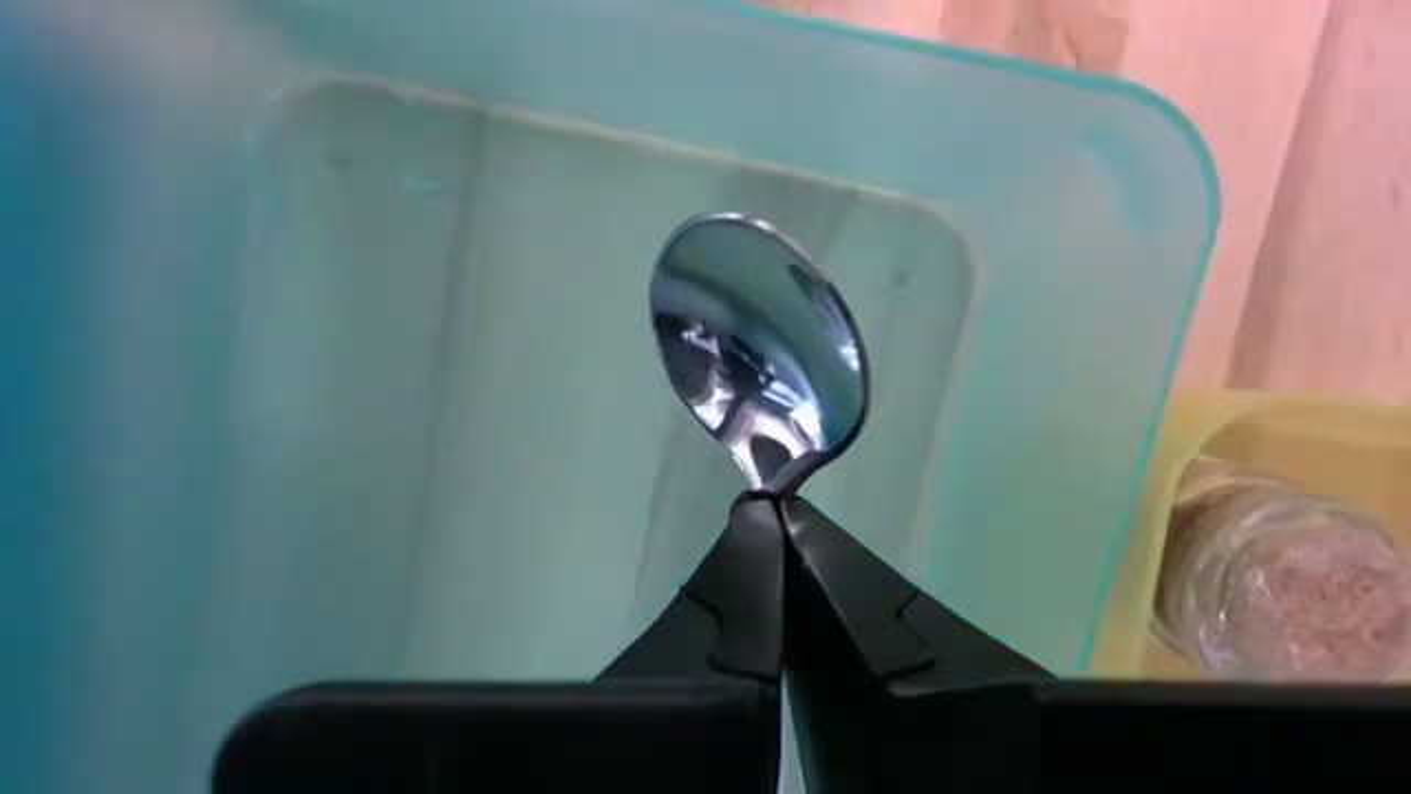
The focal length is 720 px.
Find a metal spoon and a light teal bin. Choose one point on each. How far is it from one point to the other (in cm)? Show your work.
Metal spoon: pixel (759, 351), depth: about 10.8 cm
Light teal bin: pixel (397, 331), depth: about 16.8 cm
Offset in the image plane: about 8.2 cm
Depth offset = 16.8 - 10.8 = 6.0 cm
Distance = sqrt(offset in the image plane^2 + depth offset^2) = sqrt(8.2^2 + 6.0^2) = 10.2 cm
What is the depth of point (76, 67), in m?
0.158
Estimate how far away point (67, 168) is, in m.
0.161
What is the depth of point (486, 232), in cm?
16.5
